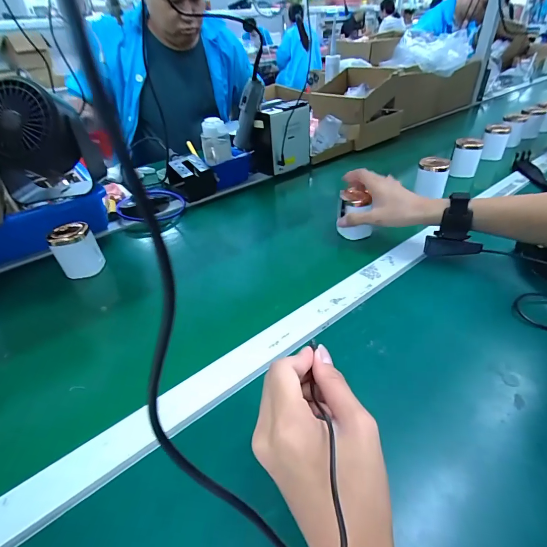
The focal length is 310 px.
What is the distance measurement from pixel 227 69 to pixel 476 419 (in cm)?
119.9

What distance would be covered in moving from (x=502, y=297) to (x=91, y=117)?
43.36 inches

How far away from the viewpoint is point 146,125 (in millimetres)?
1059

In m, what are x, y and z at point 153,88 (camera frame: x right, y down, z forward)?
(-0.392, -0.602, 1.018)

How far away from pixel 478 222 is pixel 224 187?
50.9 cm

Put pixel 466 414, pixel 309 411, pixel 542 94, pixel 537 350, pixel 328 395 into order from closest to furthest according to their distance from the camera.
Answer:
pixel 309 411, pixel 328 395, pixel 466 414, pixel 537 350, pixel 542 94

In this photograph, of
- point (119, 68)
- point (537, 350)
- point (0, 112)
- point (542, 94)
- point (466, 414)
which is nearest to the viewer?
point (466, 414)

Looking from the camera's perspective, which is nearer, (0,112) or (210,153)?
(0,112)

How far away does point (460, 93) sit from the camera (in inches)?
44.31

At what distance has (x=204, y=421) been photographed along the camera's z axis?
0.295 m

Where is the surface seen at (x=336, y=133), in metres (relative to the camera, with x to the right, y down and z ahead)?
(0.170, -0.378, 0.841)

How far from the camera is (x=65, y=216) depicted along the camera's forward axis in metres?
0.552

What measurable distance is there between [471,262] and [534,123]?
738 millimetres

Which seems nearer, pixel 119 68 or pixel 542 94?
pixel 119 68

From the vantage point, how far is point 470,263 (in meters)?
0.441

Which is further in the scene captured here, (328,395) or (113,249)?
(113,249)

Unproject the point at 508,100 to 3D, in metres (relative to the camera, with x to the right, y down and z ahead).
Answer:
(1.118, -0.821, 1.482)

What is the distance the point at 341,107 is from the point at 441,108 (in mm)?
503

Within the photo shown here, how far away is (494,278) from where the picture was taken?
42.4 centimetres

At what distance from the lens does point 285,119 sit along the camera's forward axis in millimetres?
699

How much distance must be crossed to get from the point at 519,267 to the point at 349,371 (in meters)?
0.283

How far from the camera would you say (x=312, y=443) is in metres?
0.168

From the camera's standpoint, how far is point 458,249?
17.47 inches
